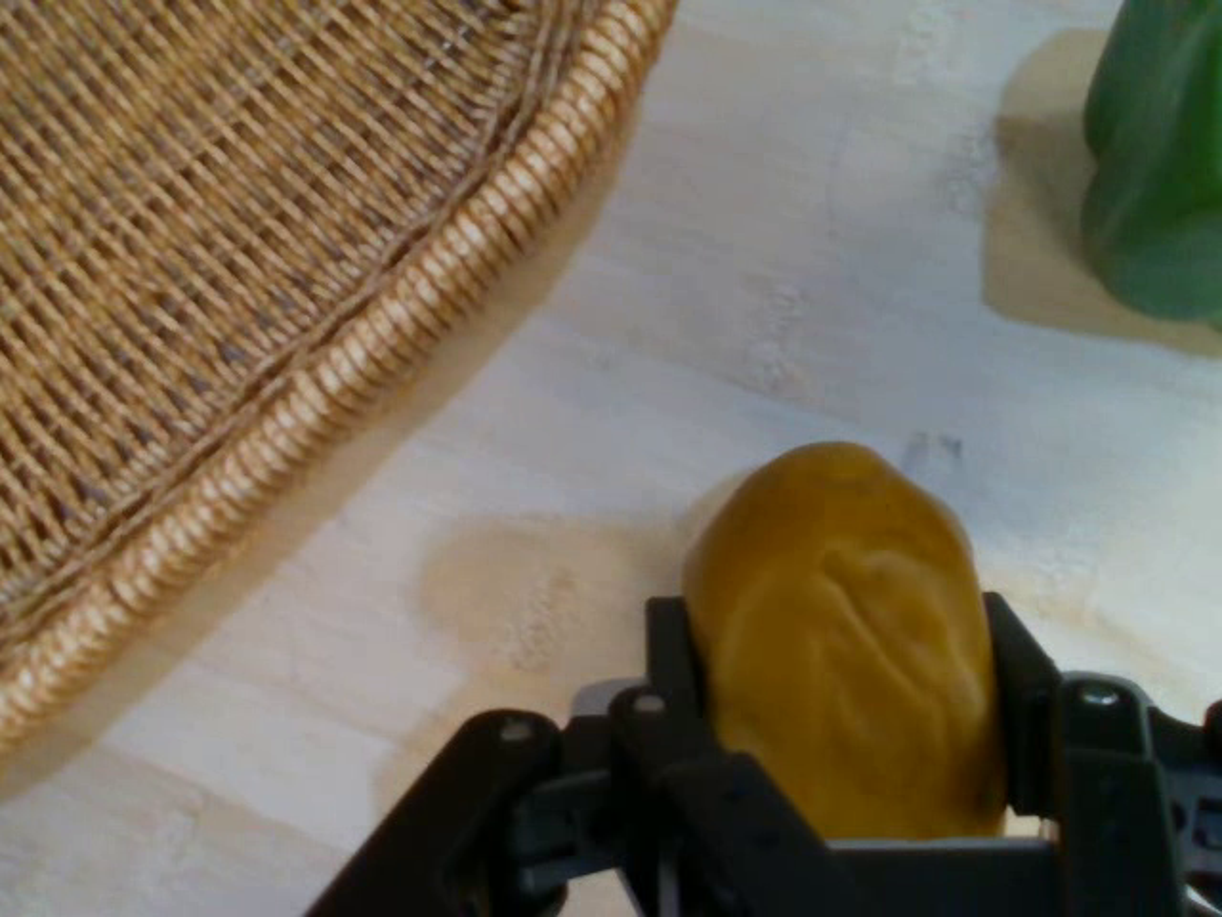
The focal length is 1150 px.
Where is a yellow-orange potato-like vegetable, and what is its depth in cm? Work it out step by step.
Pixel: (841, 612)
Endpoints: (706, 677), (987, 624)
Size in the image = sqrt((987 - 706)^2 + (677 - 624)^2) = 286 px
Physical size: about 3.9 cm
Distance from the camera = focal length * physical size / size in the image = 1150 * 3.9 / 286 = 15.7 cm
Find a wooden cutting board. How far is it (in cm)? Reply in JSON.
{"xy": [631, 440], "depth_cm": 25.8}
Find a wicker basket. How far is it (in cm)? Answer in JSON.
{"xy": [249, 251], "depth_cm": 25.8}
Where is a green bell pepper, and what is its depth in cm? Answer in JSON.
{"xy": [1159, 161], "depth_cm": 18.4}
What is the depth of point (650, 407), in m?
0.258
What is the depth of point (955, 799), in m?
0.148
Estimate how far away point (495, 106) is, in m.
0.251
